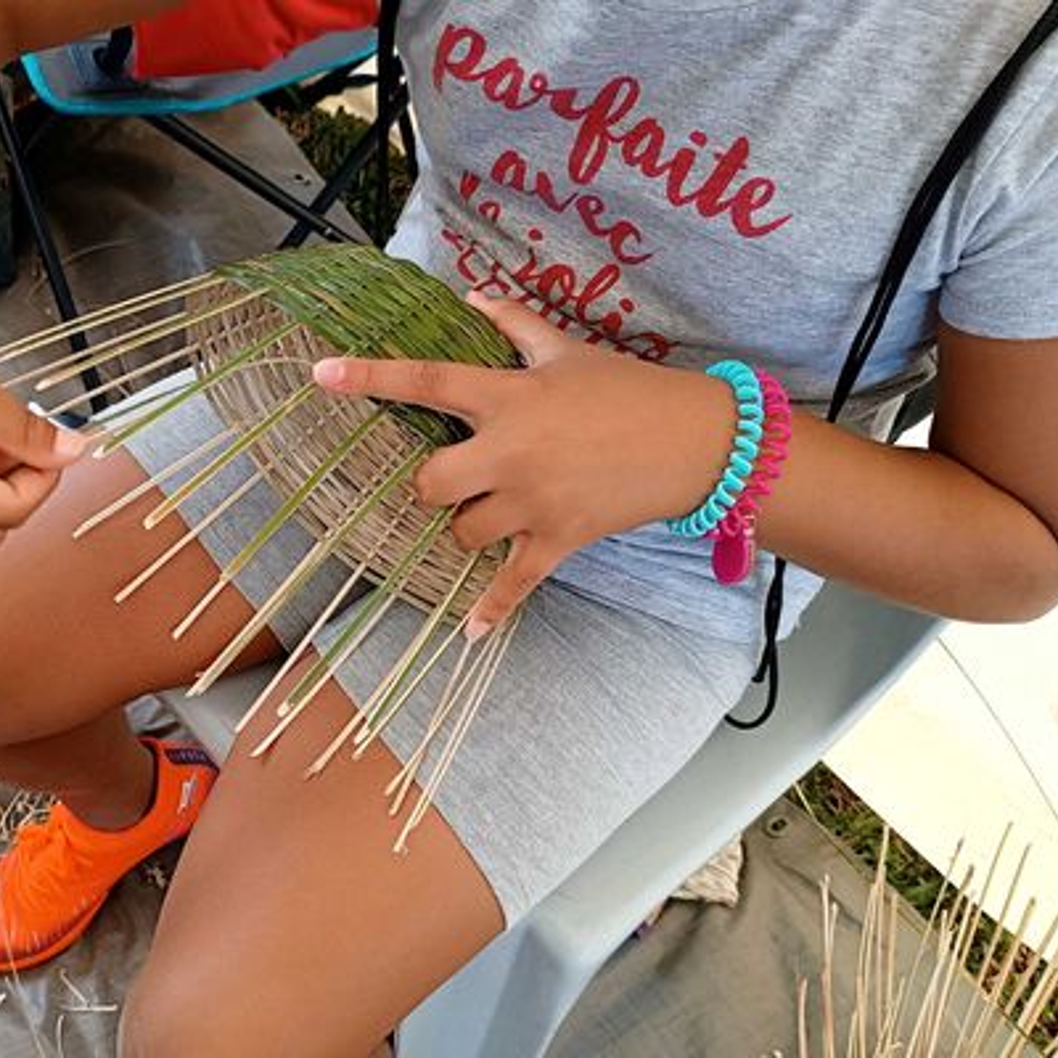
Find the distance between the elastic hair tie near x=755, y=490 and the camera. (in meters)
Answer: 0.868 meters
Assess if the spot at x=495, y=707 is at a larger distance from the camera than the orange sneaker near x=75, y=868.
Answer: No
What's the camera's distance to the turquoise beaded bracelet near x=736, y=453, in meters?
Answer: 0.862 meters
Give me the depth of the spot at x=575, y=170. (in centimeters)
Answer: 93.3 centimeters
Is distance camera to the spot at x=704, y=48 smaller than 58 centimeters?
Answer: No
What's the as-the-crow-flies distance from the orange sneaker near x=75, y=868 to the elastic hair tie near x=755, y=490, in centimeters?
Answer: 52.5 centimeters
